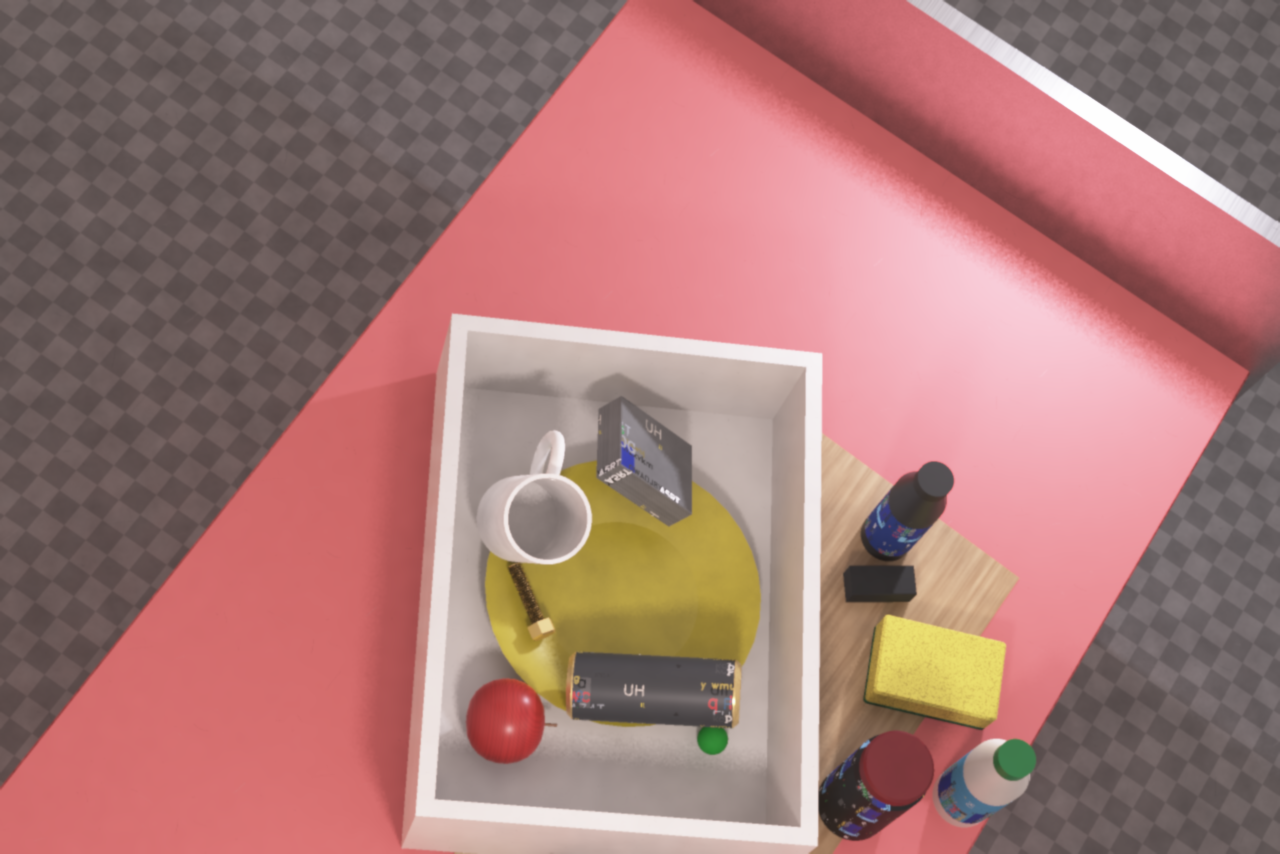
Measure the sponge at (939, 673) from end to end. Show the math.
Actual span ≈ 11.1 cm
Edge pixels: (869, 657), (1000, 688)
Span in pixels = √((1000 - 869)² + (688 - 657)²) = 135 px
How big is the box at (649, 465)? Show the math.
Actual span ≈ 9.4 cm
Edge pixels: (598, 429), (691, 494)
Span in pixels = √((691 - 598)² + (494 - 429)²) = 113 px
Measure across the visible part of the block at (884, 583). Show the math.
Actual span ≈ 6.0 cm
Edge pixels: (844, 584), (915, 583)
Span in pixels = √((915 - 844)² + (584 - 583)²) = 71 px
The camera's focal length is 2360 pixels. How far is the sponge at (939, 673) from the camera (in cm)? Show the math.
Depth = focal length · actual span / span in pixels = 2360 · 11.1 / 135 = 194.0 cm
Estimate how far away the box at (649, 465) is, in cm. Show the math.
Depth = focal length · actual span / span in pixels = 2360 · 9.4 / 113 = 196.3 cm
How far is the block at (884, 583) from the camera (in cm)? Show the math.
Depth = focal length · actual span / span in pixels = 2360 · 6.0 / 71 = 199.4 cm
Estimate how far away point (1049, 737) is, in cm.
267.4
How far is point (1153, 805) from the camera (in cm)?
266.7
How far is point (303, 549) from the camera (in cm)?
189.3
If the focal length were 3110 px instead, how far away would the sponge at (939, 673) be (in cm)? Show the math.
Depth = focal length · actual span / span in pixels = 3110 · 11.1 / 135 = 255.7 cm
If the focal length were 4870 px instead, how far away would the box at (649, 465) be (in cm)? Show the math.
Depth = focal length · actual span / span in pixels = 4870 · 9.4 / 113 = 405.1 cm
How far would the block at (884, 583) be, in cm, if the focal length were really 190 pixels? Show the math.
Depth = focal length · actual span / span in pixels = 190 · 6.0 / 71 = 16.1 cm
